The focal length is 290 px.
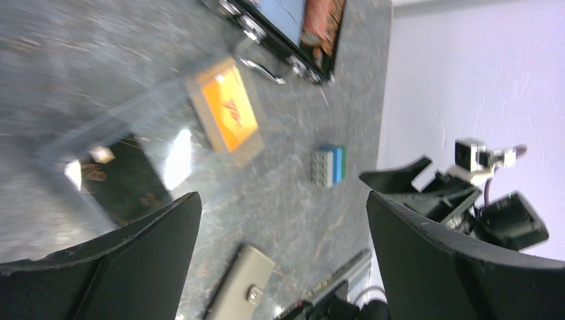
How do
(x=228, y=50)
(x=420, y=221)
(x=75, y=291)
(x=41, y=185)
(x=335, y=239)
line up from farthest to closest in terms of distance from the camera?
(x=335, y=239) > (x=228, y=50) > (x=41, y=185) > (x=420, y=221) > (x=75, y=291)

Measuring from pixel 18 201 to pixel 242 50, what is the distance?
25.5 centimetres

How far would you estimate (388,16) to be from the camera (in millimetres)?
760

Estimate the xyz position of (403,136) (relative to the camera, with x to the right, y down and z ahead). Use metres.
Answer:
(0.342, -0.074, 0.850)

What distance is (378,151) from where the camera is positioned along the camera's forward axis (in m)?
0.819

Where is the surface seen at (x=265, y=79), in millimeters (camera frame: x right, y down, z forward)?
(-29, -111, 388)

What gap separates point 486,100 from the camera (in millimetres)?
733

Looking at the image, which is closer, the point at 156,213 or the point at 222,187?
the point at 156,213

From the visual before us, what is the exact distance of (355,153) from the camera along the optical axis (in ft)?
2.237

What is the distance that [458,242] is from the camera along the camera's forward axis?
83 mm

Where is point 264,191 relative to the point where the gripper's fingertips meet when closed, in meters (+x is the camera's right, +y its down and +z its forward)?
(-0.030, 0.024, 0.267)

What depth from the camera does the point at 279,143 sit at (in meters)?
0.431

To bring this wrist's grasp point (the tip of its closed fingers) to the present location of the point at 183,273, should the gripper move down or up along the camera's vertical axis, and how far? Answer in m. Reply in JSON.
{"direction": "down", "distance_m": 0.030}

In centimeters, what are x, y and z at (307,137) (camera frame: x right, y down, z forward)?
(3.4, -4.2, 49.5)

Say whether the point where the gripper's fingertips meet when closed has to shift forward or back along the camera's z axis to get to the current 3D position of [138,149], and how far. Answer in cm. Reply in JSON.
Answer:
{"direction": "forward", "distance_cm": 7.6}

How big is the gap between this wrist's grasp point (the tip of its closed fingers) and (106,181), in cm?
14.6

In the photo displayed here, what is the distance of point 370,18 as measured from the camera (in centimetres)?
66.4

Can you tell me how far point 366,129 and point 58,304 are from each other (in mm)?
719

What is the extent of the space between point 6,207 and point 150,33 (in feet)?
0.560

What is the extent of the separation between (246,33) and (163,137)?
159mm

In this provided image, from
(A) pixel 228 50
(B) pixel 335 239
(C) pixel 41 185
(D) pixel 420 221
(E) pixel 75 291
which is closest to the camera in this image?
(E) pixel 75 291

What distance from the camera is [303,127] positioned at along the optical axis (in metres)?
0.480

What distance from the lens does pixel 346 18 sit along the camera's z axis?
0.562 m

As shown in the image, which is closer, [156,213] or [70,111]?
[156,213]

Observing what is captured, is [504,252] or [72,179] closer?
[504,252]

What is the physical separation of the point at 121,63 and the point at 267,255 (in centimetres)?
32.0

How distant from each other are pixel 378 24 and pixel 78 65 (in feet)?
2.216
